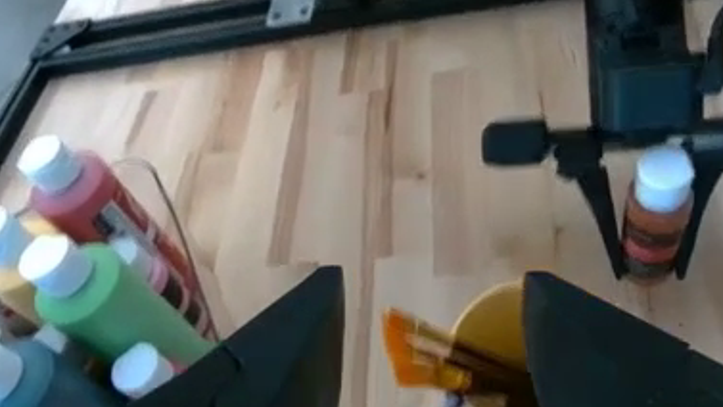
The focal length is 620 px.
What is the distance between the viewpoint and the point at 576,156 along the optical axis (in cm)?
36.1

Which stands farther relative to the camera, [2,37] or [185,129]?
[2,37]

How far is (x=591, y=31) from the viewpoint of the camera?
364 millimetres

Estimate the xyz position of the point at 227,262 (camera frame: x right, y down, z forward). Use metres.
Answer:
(-0.107, 0.047, 0.503)

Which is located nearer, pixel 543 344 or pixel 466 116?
pixel 543 344

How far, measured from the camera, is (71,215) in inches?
14.99

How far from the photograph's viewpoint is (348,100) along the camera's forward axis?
584 millimetres

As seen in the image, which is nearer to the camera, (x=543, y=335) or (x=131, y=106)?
(x=543, y=335)

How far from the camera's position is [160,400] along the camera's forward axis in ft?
0.206

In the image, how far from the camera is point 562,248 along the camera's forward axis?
1.434ft

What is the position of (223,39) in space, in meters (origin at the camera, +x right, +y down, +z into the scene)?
(-0.148, -0.177, 0.668)

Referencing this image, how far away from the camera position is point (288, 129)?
578 mm

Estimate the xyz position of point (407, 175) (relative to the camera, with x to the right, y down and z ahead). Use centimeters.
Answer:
(3.8, -2.3, 51.1)

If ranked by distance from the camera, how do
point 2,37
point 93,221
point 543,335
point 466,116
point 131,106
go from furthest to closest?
point 2,37, point 131,106, point 466,116, point 93,221, point 543,335

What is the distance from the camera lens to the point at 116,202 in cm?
39.9

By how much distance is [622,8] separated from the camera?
0.340m

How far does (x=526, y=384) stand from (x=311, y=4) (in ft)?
1.532

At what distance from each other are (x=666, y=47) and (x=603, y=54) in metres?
0.033

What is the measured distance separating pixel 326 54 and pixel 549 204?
28.9 centimetres

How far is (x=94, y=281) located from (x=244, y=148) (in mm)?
264

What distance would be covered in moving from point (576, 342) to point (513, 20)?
56.2cm

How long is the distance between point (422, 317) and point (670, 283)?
0.165 m

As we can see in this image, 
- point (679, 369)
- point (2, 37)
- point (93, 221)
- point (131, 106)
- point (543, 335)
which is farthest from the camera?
point (2, 37)
